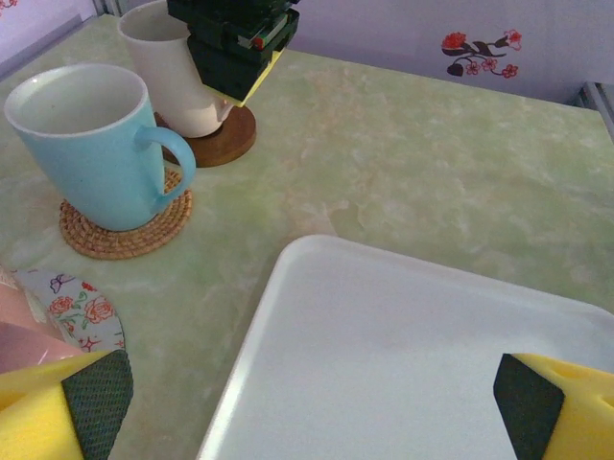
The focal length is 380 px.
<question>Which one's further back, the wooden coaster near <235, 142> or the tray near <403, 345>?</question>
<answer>the wooden coaster</answer>
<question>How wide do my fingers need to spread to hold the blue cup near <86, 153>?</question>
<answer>approximately 8.3 cm</answer>
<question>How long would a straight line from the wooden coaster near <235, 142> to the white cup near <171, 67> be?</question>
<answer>approximately 9.7 cm</answer>
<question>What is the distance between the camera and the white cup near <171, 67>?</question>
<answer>approximately 29.9 cm</answer>
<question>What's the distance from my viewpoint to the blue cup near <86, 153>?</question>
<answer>approximately 22.6 cm</answer>
